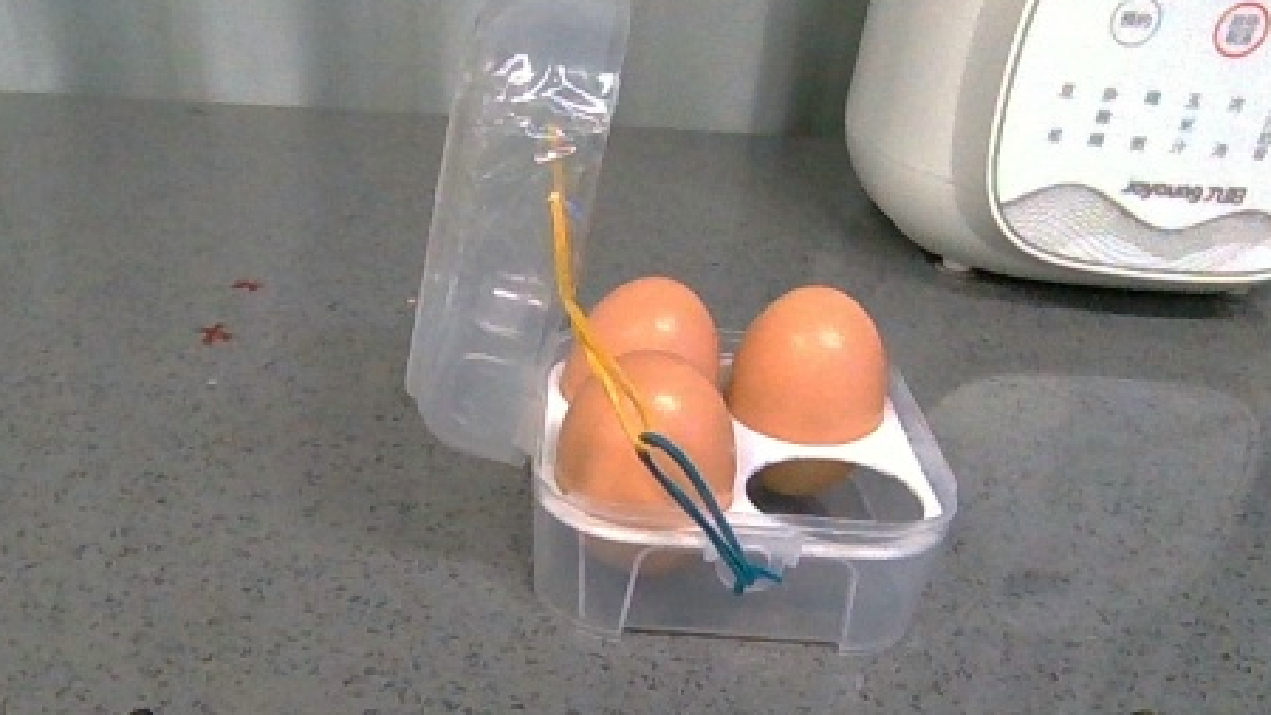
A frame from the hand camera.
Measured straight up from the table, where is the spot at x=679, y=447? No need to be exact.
2 in

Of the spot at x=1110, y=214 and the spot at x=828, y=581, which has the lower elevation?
the spot at x=828, y=581

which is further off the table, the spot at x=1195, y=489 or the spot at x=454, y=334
the spot at x=454, y=334

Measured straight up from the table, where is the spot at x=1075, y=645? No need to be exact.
0 in

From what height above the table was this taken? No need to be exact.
7 in

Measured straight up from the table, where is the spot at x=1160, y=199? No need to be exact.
2 in

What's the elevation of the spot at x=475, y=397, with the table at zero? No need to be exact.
2 in

